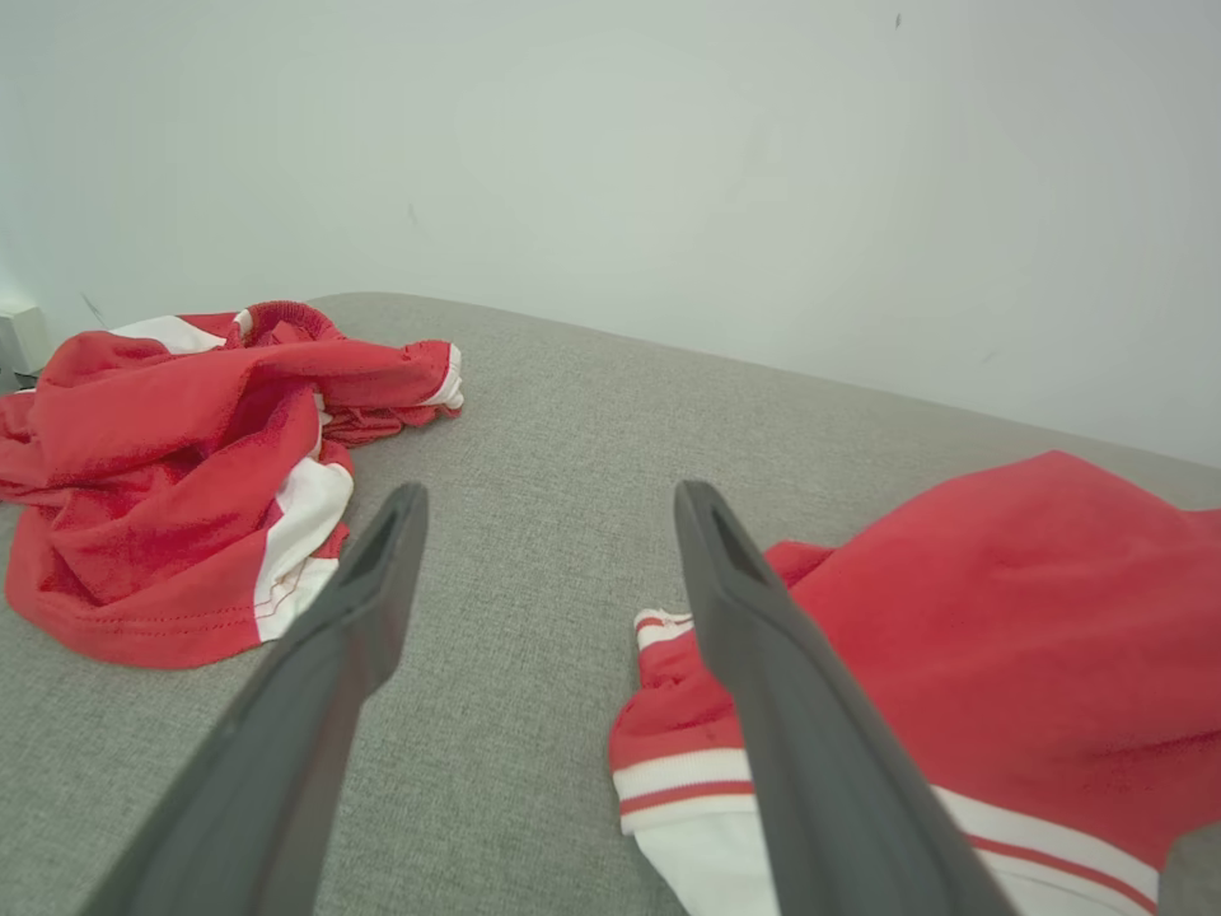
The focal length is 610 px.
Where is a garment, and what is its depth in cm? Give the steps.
Position in the image: (167, 453)
Edges: (18, 612), (353, 340)
Apparent size = sqrt((353 - 18)**2 + (612 - 340)**2) = 432 px
Physical size ~ 16.1 cm
Distance = focal length * physical size / apparent size = 610 * 16.1 / 432 = 22.7 cm
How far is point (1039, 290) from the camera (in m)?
0.53
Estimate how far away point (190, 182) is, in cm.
66.6
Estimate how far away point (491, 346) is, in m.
0.42
